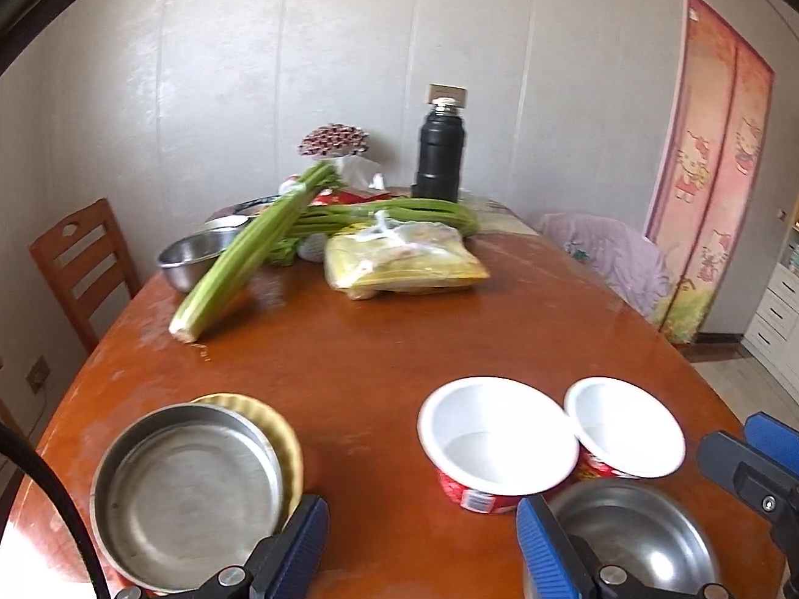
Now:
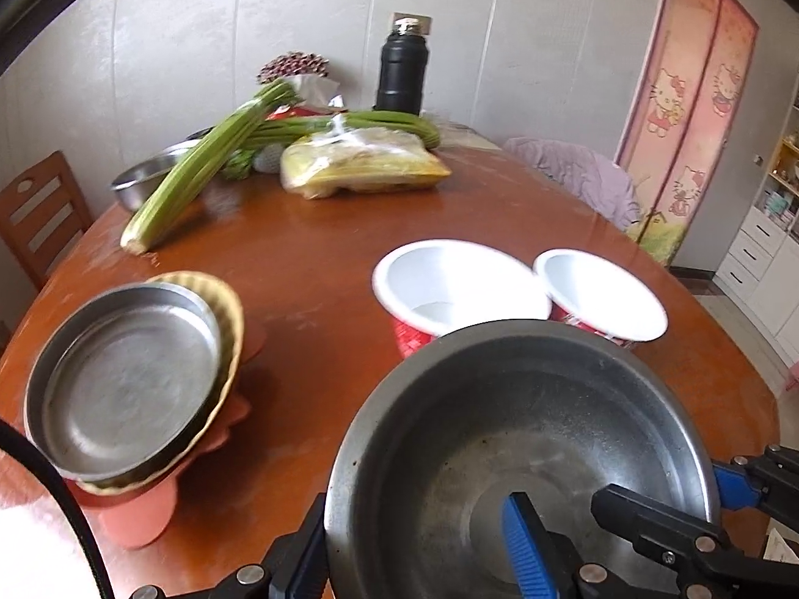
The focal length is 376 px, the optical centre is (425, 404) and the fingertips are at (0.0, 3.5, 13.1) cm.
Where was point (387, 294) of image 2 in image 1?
[432, 444]
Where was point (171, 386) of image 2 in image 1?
[234, 508]
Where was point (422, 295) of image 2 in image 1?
[463, 427]
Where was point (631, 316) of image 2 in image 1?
[652, 451]
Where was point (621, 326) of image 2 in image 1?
[641, 466]
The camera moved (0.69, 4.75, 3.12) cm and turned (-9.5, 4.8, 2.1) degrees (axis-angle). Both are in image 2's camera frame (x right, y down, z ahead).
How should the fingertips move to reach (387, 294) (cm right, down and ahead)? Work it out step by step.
In image 1: (432, 444)
Lens distortion: small
Without the rotation = (432, 444) rotated by (9.5, -4.8, -2.1) degrees = (401, 382)
Parallax in y = 382 - 294 = 88 px
Pixels from centre = 382 - 404 = -22 px
Depth = (focal length × move down - pixels from centre × move ahead) / parallax = (376 × 4.75 - (-22) × 3.12) / 88 = (1786 - (-68.64)) / 88 = 1854.64 / 88 = 21.1 cm
Right of the camera = (x - centre x) × depth / focal length = (387 - 425) × 21.1 / 376 = -2.1 cm
Down from the camera = (y - centre y) × depth / focal length = (294 - 404) × 21.1 / 376 = -6.2 cm
From the fingertips = (right, down, depth) - fingertips = (-2.1, -6.2, 21.1) - (0.0, 3.5, 13.1) = (-2.1, -9.7, 8.0) cm
Between the fingers? no
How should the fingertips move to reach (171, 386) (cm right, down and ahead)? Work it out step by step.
In image 1: (234, 508)
Lens distortion: too large to triangulate
Depth by eye ≈ 18.0 cm
Right of the camera ≈ -14.6 cm
Down from the camera ≈ -1.0 cm
From the fingertips = (right, down, depth) - fingertips = (-14.6, -1.0, 18.0) - (0.0, 3.5, 13.1) = (-14.6, -4.5, 4.9) cm
Between the fingers? no
